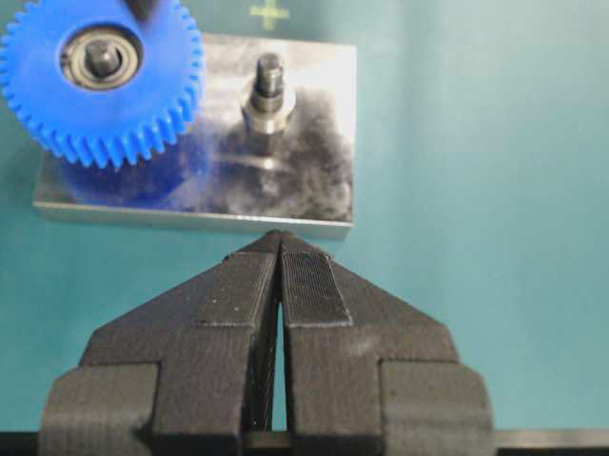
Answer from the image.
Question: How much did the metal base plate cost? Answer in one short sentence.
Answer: I can't tell its cost from the photo.

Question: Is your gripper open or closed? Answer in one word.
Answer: Closed

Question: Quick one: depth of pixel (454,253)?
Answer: About 0.308 m.

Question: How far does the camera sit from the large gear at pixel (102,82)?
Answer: About 0.250 m.

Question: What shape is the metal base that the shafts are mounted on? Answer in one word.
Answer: Rectangular

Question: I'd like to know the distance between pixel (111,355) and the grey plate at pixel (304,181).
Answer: About 0.213 m.

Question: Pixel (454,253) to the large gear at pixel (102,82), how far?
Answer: About 0.186 m.

